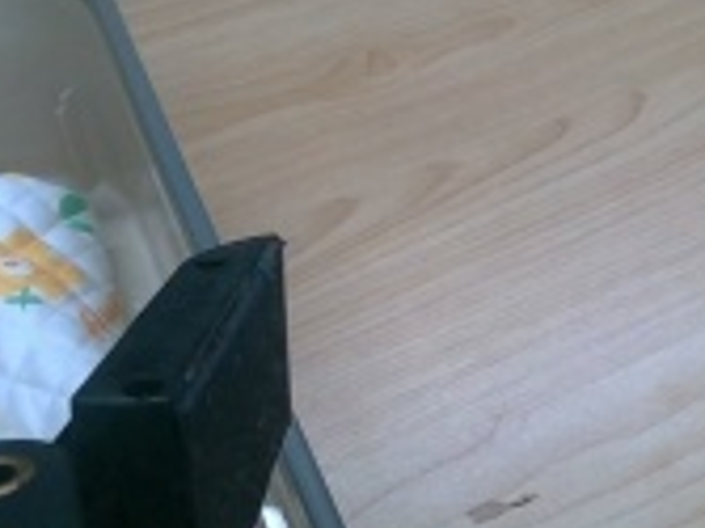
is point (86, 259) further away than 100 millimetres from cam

Yes.

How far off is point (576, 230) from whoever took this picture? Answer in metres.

About 0.29 metres.

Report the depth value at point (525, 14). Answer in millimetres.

About 359 millimetres.

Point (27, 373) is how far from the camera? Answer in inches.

About 9 inches.

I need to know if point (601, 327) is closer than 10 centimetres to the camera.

No.

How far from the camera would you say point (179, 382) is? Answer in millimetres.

About 75 millimetres.

